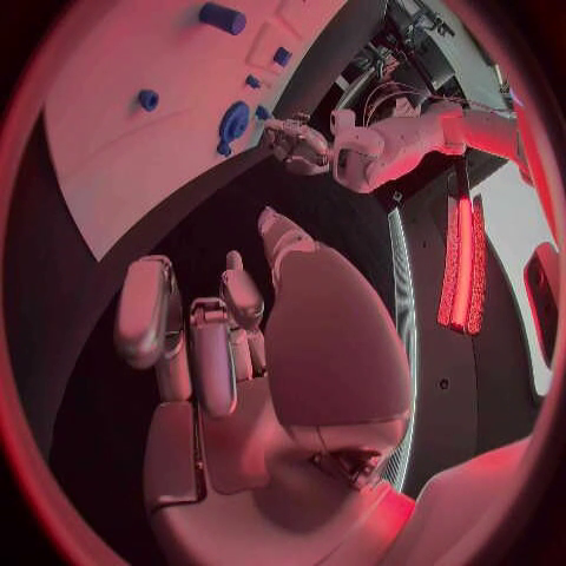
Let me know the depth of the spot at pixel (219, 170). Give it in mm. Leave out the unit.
305
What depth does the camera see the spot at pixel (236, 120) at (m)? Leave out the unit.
0.193
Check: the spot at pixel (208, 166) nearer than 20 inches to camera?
Yes
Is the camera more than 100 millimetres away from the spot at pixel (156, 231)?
Yes
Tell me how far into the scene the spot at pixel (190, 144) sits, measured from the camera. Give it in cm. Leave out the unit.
16.5
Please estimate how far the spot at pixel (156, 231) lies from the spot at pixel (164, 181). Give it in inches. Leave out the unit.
3.7
